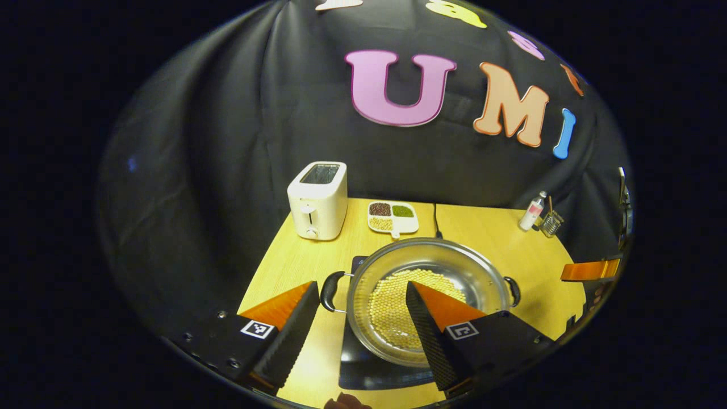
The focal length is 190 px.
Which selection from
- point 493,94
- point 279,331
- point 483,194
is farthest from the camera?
point 483,194

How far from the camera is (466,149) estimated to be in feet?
1.685

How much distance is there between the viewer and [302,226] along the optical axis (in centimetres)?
44.9

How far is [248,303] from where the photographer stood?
0.272 metres

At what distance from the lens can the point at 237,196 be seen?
0.500 meters

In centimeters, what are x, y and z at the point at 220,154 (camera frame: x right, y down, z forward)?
(-43.6, -18.6, 39.9)

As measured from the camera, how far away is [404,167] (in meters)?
0.590

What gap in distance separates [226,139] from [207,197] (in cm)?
21.2

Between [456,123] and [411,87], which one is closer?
[411,87]

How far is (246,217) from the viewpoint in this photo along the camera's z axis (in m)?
0.554

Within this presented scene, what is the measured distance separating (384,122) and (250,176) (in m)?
0.481

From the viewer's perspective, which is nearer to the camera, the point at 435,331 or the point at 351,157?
the point at 435,331

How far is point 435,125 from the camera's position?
477mm

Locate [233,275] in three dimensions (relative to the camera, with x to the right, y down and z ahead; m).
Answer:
(-0.505, 0.294, 0.522)

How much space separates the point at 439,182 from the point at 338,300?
0.538 metres

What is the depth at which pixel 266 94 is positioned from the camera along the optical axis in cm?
42.0

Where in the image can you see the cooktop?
[363,363]

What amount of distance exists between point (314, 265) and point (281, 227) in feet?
0.607
